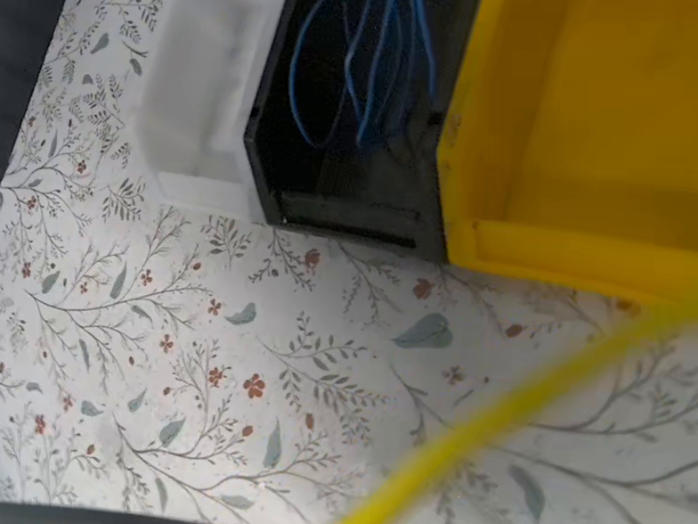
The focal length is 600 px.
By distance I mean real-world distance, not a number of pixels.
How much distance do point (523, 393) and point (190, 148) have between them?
29.0cm

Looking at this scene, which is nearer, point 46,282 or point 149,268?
point 149,268

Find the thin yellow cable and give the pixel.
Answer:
(425,468)

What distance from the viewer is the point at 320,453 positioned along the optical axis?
39.5 cm

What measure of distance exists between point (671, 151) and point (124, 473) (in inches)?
15.81

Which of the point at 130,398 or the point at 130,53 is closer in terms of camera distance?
the point at 130,398

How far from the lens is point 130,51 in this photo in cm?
57.8

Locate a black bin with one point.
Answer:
(360, 60)

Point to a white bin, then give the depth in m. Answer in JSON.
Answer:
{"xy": [204, 77], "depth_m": 0.484}

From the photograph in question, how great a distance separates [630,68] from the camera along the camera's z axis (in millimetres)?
366

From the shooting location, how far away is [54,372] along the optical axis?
1.739 ft

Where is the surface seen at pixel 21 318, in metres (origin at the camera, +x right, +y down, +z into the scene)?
(-0.344, 0.058, 0.575)

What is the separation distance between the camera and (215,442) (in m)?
0.431

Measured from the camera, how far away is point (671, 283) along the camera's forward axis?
304 mm

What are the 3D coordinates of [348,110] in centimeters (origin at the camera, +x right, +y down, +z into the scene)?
(-0.4, -9.9, 44.0)

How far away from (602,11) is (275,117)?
0.175 m

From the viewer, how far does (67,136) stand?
60.3cm

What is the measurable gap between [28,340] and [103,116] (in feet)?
0.773

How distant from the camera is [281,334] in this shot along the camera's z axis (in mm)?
426

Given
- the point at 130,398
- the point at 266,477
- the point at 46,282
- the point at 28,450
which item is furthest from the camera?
the point at 46,282
